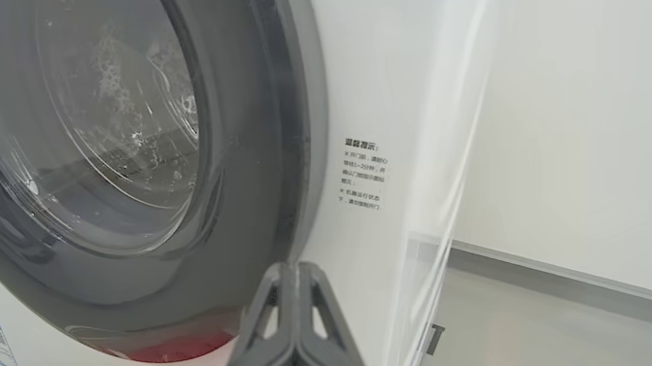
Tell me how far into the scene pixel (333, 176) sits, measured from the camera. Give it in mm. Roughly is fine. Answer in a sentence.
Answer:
That's 314 millimeters.
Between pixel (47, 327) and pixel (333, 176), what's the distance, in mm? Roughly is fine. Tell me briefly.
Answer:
roughly 436 millimeters
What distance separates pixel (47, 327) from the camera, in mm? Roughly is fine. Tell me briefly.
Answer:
Maybe 527 millimeters.
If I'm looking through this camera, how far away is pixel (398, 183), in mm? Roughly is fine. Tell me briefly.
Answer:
Depth: 300 millimeters.
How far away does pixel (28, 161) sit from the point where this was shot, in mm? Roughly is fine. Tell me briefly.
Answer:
Maybe 374 millimeters.
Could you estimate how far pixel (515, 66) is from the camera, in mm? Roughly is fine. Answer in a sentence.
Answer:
The camera is 818 millimeters from pixel (515, 66).
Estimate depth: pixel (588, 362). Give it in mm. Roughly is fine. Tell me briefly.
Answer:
Looks like 782 millimeters.
